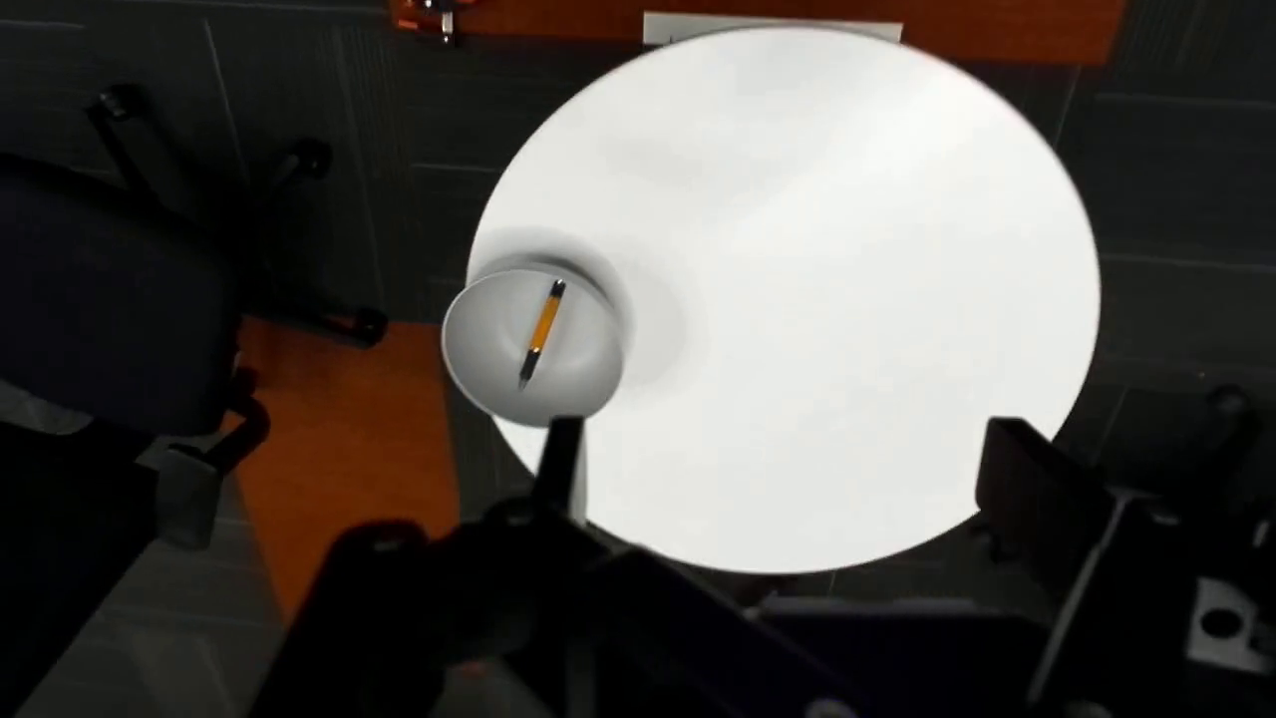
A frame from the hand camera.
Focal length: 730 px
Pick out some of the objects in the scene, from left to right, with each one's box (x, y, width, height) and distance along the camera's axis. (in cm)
1. black office chair: [0, 156, 268, 559], 116.0 cm
2. black office chair: [86, 85, 302, 263], 145.8 cm
3. white bowl: [442, 263, 182, 164], 73.2 cm

